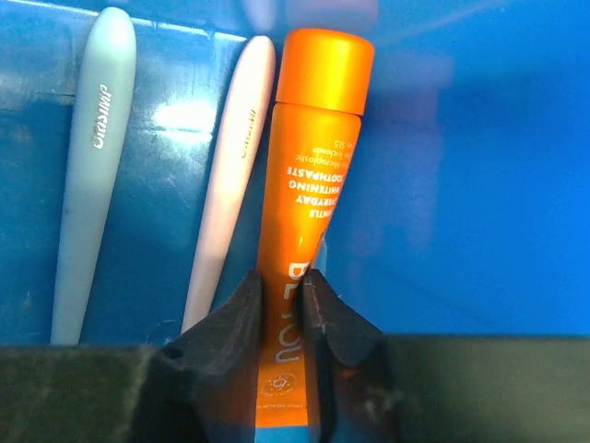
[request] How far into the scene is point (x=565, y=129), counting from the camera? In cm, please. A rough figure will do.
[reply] About 8 centimeters
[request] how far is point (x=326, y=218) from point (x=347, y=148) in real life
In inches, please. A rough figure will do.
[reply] About 1 inch
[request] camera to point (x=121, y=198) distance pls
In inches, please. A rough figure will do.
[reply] About 5 inches
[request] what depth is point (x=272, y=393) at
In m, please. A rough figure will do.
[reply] About 0.14 meters
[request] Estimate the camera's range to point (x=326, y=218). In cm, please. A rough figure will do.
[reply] About 13 centimeters
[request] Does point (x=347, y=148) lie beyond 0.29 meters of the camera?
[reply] No
